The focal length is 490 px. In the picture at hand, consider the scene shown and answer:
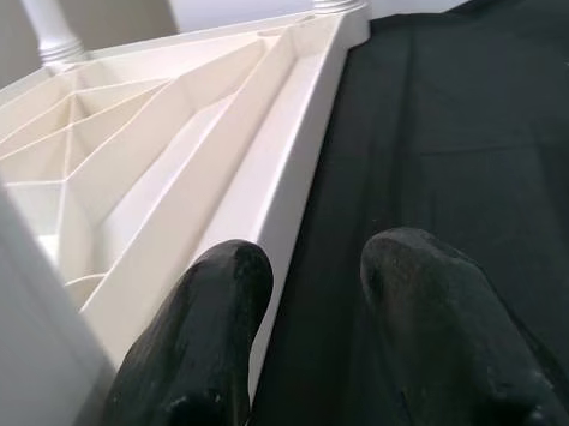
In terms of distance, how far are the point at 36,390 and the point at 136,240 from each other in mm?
119

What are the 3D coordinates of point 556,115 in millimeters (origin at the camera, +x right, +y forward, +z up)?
(152, 273, 55)

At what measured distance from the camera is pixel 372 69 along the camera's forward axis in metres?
0.417

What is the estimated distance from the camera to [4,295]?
0.064 metres

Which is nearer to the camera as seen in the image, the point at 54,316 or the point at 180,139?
the point at 54,316

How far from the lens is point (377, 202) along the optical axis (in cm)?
24.0

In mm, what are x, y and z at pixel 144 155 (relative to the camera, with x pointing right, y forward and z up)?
(-91, 313, 38)

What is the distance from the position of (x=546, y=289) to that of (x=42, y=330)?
0.163 m

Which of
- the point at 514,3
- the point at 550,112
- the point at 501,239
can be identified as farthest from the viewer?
the point at 514,3

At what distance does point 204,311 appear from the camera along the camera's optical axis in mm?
70

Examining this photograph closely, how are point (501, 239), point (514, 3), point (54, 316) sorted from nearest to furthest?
point (54, 316), point (501, 239), point (514, 3)

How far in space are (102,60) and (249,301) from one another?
52.0cm

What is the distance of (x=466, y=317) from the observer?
6.5 centimetres

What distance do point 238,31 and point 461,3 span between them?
0.220 m

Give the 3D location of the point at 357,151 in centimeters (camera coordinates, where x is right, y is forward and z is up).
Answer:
(4.3, 28.9, 3.7)

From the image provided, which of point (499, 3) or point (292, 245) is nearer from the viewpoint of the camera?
point (292, 245)

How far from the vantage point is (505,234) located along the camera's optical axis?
19.9 cm

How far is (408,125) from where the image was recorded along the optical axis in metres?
0.304

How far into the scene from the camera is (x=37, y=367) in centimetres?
6.6

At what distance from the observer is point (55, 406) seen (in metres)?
0.068

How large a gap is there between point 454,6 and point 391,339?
1.542 ft
